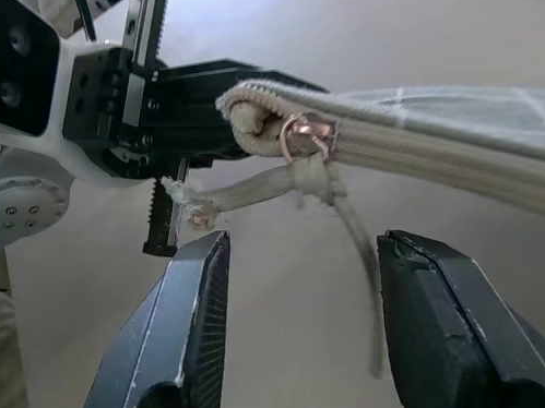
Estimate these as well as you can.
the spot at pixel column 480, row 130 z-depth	101 mm
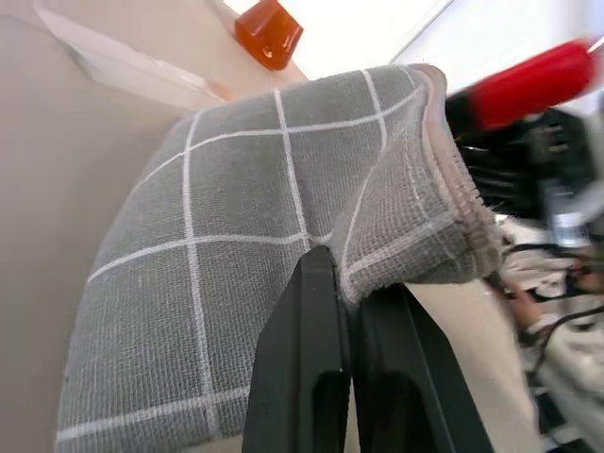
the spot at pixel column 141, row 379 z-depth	82 mm
